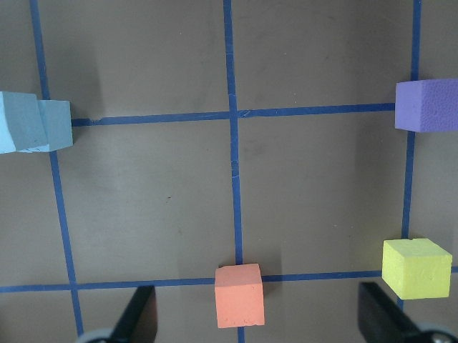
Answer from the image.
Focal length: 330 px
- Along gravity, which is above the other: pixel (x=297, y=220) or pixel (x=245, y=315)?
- It's pixel (x=245, y=315).
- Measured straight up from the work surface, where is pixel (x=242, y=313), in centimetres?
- It's 6.0 centimetres up.
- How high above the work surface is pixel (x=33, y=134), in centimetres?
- Its height is 8.2 centimetres.
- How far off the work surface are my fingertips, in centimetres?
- The drop is 30.0 centimetres.
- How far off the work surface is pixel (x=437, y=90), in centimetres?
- Its height is 6.2 centimetres.
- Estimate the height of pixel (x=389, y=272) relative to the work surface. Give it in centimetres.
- Its height is 2.2 centimetres.
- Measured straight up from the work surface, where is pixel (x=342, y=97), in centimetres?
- It's 0.0 centimetres up.
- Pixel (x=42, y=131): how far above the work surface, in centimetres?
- It's 6.5 centimetres up.
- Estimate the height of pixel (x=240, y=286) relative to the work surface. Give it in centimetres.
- It's 5.9 centimetres up.
